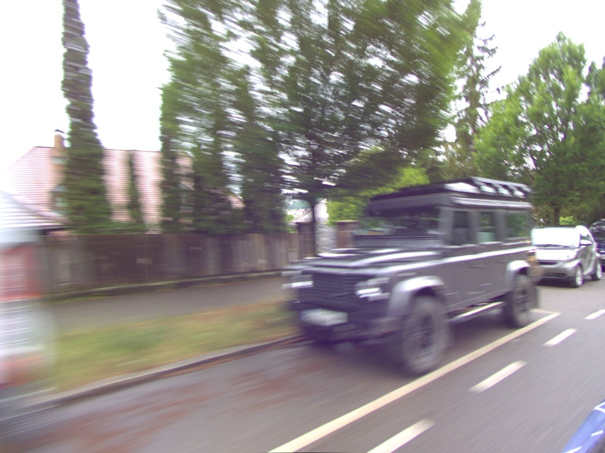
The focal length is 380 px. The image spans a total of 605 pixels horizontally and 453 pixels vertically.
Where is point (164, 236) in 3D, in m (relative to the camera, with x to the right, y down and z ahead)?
(-3.31, 0.24, 9.04)

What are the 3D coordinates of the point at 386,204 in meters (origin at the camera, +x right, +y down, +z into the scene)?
(1.23, -0.31, 5.47)

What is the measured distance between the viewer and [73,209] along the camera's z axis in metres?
7.96

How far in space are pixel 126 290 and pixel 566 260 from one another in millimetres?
10455

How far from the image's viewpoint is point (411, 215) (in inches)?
244

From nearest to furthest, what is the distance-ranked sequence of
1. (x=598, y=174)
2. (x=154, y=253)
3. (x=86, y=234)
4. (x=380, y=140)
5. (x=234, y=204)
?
(x=380, y=140) < (x=86, y=234) < (x=154, y=253) < (x=234, y=204) < (x=598, y=174)

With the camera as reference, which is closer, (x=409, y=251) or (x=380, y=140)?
(x=409, y=251)

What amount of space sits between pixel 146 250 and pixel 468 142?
18235 mm

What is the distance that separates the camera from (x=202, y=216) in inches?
365

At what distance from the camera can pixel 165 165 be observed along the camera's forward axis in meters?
8.95

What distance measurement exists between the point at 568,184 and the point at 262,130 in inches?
684

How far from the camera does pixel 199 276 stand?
29.9 feet

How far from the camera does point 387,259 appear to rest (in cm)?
421

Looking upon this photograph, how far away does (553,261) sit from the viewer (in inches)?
379

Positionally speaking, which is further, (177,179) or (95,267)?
(177,179)

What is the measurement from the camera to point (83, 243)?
7525 mm

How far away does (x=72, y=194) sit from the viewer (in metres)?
7.76

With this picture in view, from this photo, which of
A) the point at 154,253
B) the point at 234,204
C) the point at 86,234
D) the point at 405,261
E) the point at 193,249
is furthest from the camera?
the point at 234,204

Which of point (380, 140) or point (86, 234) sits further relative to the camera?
point (86, 234)

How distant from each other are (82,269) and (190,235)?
234 centimetres

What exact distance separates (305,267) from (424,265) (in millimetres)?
1410

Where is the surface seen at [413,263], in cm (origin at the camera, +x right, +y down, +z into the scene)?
(117, 37, 397)

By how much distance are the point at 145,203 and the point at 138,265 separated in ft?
4.68
